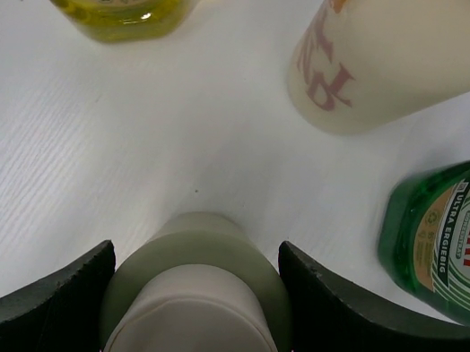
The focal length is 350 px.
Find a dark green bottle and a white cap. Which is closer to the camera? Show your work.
Dark green bottle: at (436, 237), depth ≈ 18.3 cm
White cap: at (191, 348), depth ≈ 8.7 cm
Depths: 8.7 < 18.3
Closer: white cap
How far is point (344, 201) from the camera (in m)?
0.239
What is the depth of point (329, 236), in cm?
24.0
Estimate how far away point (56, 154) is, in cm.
24.0
